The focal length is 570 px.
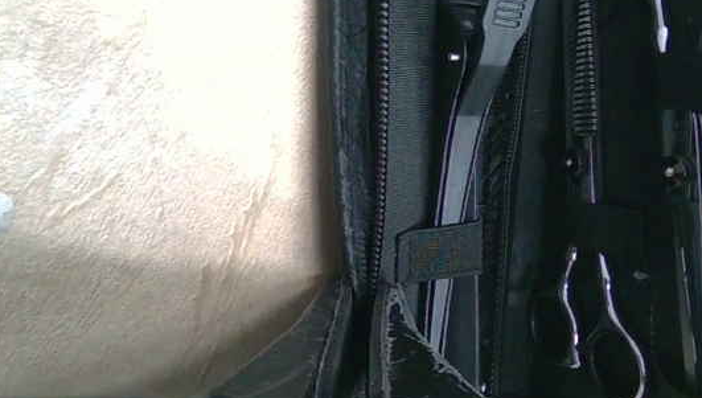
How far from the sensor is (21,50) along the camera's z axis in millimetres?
92

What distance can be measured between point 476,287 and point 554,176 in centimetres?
3.7

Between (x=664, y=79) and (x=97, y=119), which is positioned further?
(x=664, y=79)

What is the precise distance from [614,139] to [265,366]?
102mm

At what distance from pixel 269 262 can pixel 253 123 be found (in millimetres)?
33

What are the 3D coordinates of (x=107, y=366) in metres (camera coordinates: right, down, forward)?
(-0.047, 0.032, 0.113)

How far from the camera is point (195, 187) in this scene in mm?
118

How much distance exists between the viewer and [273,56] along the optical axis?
124 millimetres

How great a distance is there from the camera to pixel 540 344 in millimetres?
158

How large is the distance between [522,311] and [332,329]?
0.074m

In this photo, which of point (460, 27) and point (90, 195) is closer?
point (90, 195)

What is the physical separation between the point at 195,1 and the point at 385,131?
5.0 centimetres

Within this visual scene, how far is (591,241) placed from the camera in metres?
0.143

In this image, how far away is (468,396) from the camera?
2.88 inches

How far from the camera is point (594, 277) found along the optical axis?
0.471ft

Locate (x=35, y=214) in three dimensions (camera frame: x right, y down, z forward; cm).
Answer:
(-5.3, 0.3, 9.9)

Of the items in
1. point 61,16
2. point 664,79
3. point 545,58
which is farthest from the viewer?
point 545,58

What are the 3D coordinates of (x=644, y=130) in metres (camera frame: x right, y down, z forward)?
(0.071, -0.017, 0.131)

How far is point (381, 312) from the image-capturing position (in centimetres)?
11.6

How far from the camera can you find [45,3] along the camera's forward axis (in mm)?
93

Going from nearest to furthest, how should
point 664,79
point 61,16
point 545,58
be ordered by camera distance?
point 61,16 < point 664,79 < point 545,58

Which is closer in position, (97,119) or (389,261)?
(97,119)

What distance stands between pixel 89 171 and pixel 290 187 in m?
0.044
